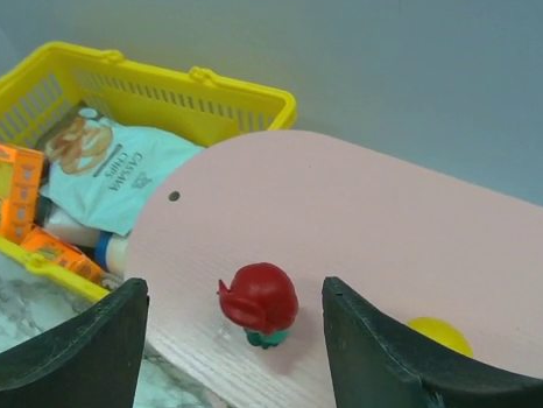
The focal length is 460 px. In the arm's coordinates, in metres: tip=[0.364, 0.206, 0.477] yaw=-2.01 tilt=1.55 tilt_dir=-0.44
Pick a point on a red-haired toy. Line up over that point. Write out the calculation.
Red-haired toy: pixel (261, 302)
Going straight down, the gripper lands at: (273, 393)
Gap right in the picture ≈ 0.001 m
Gap up in the picture ≈ 0.023 m
Picture right, in the arm's axes = (cos(yaw), sin(yaw)) = (cos(-2.01), sin(-2.01)) = (-0.425, -0.905)
Picture up, in the arm's axes = (-sin(yaw), cos(yaw)) = (0.905, -0.425)
Move = gap right × picture right + gap up × picture up = 0.001 × (-0.425, -0.905) + 0.023 × (0.905, -0.425) = (0.020, -0.011) m
Goal = tip + move = (0.364, 0.206) + (0.020, -0.011) = (0.384, 0.195) m
Length of the move = √(0.020² + (-0.011)²) = 0.023 m
Lined up before the move (within 0.02 m)? 0.023 ≥ 0.02, so no
